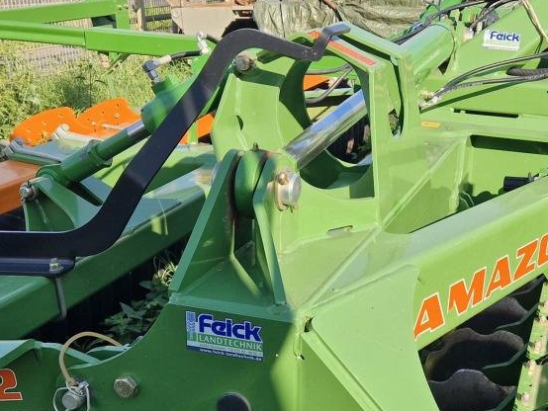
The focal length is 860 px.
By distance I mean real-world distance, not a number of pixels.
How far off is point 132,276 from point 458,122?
4.60 feet

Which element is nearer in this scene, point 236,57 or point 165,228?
point 236,57

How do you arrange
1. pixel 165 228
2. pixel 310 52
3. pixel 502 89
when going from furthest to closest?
pixel 502 89 → pixel 165 228 → pixel 310 52

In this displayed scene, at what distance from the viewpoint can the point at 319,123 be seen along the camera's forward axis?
7.19 ft

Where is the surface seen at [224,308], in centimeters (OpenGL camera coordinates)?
(-9, -19, -160)

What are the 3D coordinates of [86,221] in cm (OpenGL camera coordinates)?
(-54, -5, -256)

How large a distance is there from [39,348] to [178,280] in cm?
34

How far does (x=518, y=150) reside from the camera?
3207 millimetres

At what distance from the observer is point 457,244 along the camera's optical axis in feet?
6.39

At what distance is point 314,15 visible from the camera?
965 cm

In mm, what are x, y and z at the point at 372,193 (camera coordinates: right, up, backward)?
(251, 31, -2174)

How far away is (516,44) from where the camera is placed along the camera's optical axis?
3.58 m

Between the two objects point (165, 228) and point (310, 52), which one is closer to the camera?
point (310, 52)

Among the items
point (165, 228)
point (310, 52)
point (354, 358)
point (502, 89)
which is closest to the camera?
point (354, 358)

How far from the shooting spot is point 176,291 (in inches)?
65.0

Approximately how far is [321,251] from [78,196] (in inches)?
45.6

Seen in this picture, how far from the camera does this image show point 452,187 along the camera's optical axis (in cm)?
291

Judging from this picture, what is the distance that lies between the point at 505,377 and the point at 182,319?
1.32m

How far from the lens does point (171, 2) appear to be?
10.6 meters

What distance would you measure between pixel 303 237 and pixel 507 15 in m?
2.21

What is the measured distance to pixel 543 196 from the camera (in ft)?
7.57

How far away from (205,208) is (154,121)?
0.64 metres

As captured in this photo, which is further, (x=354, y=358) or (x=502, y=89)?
(x=502, y=89)
